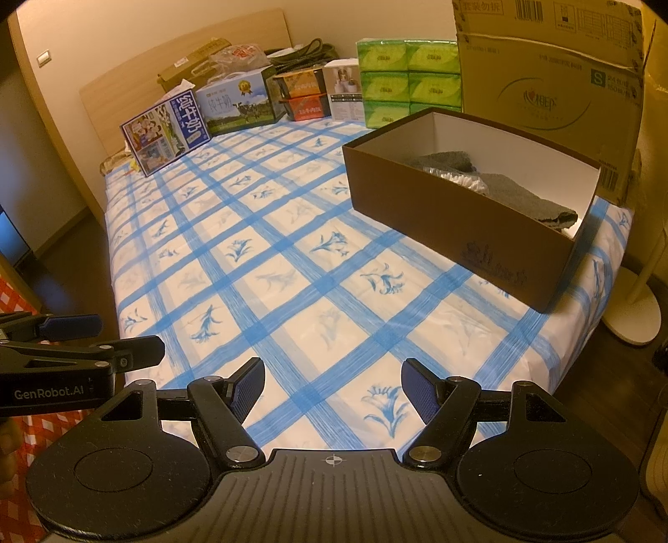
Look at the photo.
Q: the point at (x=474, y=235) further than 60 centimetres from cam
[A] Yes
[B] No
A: [B] No
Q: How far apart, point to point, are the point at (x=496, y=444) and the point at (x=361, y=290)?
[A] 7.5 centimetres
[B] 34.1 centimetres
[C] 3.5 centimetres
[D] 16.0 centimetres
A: [B] 34.1 centimetres
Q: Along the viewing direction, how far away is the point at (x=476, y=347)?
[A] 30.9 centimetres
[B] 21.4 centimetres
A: [A] 30.9 centimetres
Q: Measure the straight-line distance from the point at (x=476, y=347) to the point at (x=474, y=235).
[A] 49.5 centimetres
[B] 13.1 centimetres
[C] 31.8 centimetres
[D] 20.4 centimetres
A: [B] 13.1 centimetres
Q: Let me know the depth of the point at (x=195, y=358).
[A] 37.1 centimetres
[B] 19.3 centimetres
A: [A] 37.1 centimetres
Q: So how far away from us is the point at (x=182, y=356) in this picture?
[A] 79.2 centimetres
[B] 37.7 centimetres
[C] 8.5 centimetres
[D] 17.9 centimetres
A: [B] 37.7 centimetres
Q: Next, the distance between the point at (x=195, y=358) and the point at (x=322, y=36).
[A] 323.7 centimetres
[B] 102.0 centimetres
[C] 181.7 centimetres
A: [C] 181.7 centimetres
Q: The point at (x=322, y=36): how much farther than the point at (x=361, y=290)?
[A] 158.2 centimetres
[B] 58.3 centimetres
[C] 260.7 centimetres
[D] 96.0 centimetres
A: [D] 96.0 centimetres
